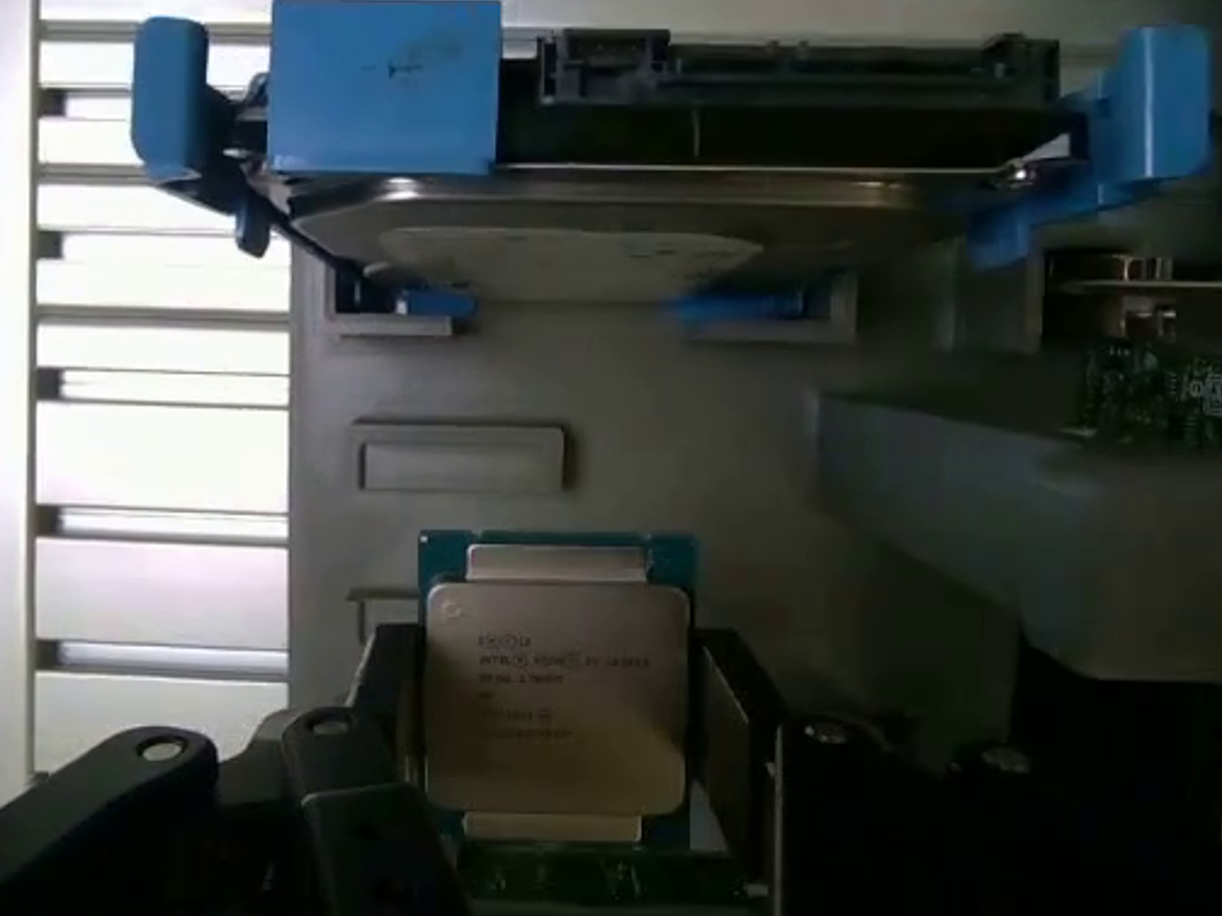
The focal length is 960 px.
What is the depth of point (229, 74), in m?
0.269
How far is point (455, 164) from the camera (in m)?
0.106
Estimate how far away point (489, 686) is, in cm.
14.2
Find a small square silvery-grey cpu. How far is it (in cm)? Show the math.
Location: (555, 683)
Endpoints: (552, 812), (558, 584)
Size in the image = sqrt((558 - 552)^2 + (812 - 584)^2) = 228 px
Actual size ≈ 3.4 cm
Distance = focal length * actual size / size in the image = 960 * 3.4 / 228 = 14.3 cm
